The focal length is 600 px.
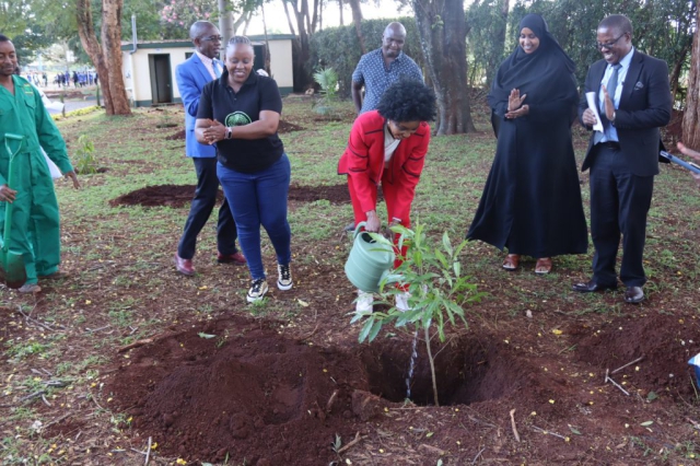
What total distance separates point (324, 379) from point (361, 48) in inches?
782

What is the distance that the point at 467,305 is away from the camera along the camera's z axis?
4.23m

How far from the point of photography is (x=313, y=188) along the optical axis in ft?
25.6

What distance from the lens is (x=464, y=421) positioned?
2895mm

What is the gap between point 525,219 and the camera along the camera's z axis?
189 inches

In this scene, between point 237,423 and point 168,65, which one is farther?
point 168,65

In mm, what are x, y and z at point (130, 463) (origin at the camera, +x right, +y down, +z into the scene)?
(-972, 1021, 2645)

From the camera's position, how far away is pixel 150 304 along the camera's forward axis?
431 centimetres

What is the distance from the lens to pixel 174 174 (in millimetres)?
8906

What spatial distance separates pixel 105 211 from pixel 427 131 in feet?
14.3

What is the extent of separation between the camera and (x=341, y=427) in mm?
2875

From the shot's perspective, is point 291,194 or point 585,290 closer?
point 585,290

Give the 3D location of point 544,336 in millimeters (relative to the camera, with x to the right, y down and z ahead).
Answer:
(1239, 660, 3807)

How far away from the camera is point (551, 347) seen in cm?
368

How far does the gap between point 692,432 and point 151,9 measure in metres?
26.4

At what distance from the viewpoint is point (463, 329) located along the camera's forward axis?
383 cm

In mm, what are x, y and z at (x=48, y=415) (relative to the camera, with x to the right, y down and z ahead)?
(-1511, 913, 2990)

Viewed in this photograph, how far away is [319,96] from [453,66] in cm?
1280

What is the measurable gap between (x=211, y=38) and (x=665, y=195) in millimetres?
5492

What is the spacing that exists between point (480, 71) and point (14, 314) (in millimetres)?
13279

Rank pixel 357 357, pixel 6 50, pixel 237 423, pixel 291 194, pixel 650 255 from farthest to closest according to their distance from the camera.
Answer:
pixel 291 194
pixel 650 255
pixel 6 50
pixel 357 357
pixel 237 423

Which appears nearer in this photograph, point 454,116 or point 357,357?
point 357,357

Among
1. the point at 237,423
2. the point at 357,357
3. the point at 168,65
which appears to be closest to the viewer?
the point at 237,423
